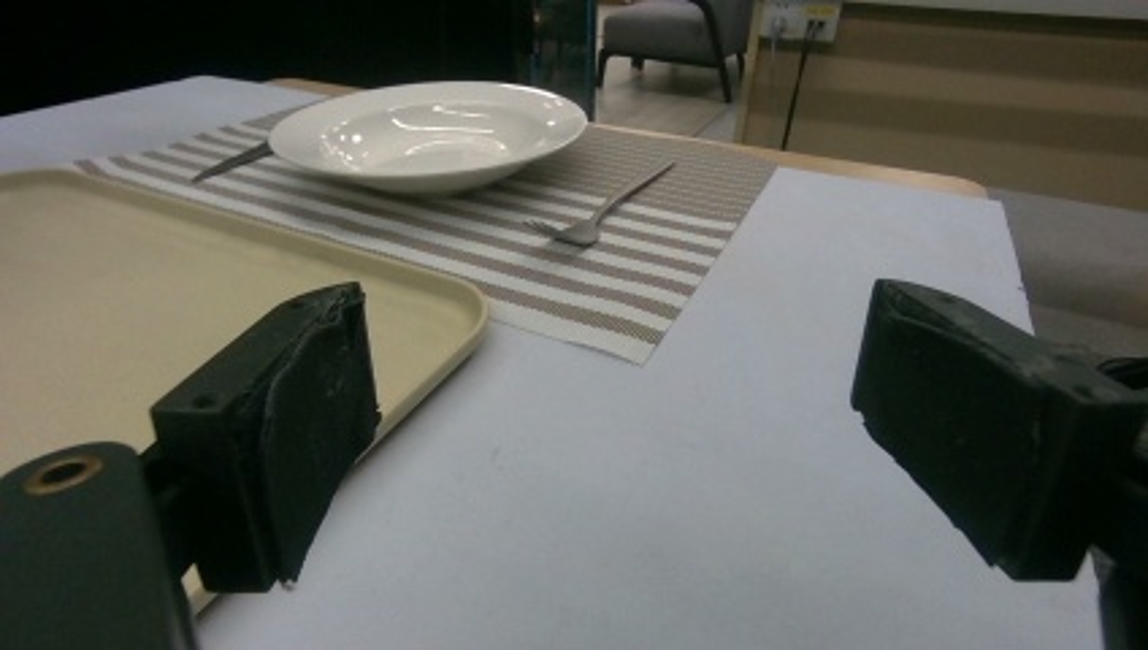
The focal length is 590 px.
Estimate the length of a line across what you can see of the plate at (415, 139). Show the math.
Real size ≈ 20.0 cm
Edge pixels: (272, 138), (578, 138)
Apparent size = 578 - 272 = 306 px
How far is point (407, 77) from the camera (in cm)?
138.2
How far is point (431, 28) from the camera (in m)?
1.385
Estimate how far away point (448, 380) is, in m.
0.239
